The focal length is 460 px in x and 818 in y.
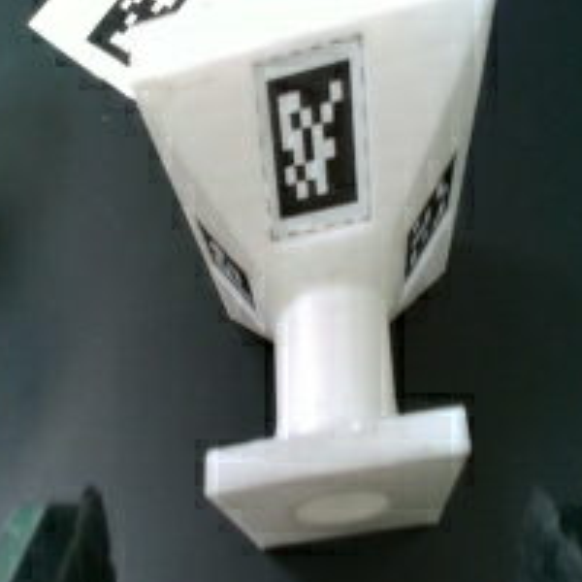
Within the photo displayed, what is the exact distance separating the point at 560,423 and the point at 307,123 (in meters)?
0.102

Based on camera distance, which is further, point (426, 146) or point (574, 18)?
point (574, 18)

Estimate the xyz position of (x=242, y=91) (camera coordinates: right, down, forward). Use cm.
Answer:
(-1.1, -2.7, 11.0)

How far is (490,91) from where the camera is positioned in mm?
209

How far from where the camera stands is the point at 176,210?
0.217 meters

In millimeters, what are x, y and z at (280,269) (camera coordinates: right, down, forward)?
(-3, -3, 121)

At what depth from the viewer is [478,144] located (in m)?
0.199

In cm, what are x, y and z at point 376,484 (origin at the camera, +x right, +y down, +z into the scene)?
(2.0, 2.5, 10.4)

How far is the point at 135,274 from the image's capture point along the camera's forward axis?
20.5 cm

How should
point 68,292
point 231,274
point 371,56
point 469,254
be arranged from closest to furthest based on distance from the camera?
point 371,56, point 231,274, point 469,254, point 68,292

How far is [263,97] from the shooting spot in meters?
0.110

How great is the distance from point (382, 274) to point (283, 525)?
4.7cm

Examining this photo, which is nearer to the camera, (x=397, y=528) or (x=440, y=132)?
(x=440, y=132)

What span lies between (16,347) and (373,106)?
172mm

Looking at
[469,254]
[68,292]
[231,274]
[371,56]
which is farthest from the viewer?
[68,292]

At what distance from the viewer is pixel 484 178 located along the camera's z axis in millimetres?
191

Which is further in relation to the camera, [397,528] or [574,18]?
[574,18]

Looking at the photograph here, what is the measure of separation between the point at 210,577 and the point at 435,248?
95mm

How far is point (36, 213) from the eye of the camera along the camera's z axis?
0.766ft

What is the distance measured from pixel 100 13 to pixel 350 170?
0.245 m

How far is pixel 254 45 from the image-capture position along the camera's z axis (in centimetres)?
10.7

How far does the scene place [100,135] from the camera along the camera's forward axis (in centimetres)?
24.9

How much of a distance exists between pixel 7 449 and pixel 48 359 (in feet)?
0.082
